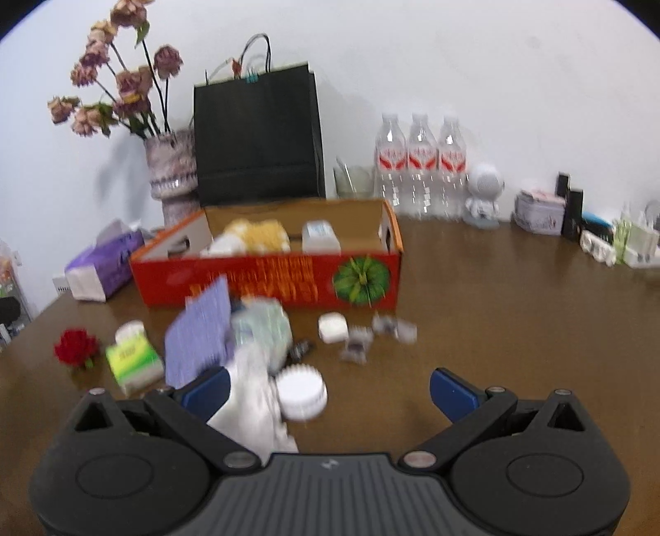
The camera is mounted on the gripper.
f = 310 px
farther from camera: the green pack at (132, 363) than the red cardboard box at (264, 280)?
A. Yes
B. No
B

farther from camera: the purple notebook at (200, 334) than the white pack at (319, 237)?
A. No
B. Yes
A

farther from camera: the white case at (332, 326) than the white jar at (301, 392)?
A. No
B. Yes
B

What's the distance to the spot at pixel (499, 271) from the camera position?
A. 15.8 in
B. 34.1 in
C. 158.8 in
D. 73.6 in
A

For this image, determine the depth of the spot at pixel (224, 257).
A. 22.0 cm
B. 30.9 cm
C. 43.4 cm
B

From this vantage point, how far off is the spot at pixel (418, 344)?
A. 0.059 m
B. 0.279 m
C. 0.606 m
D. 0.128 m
B

